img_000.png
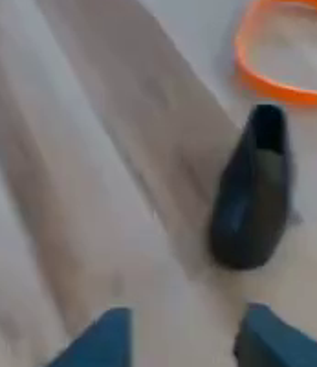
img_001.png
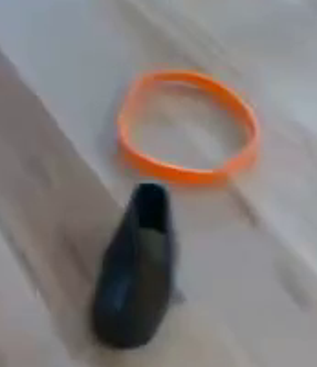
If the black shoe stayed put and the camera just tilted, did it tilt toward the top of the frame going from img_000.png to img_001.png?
yes

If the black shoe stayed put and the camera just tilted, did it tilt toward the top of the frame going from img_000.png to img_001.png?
yes

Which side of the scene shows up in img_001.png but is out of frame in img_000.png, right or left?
right

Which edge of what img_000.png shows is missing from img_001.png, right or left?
left

